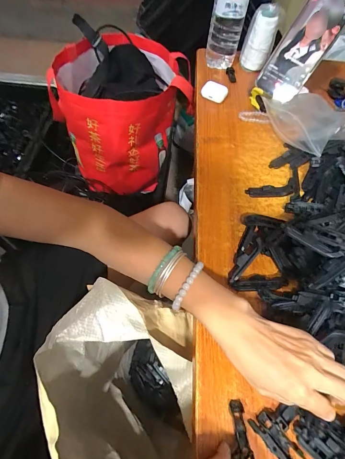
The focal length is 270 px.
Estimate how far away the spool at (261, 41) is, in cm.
55.7
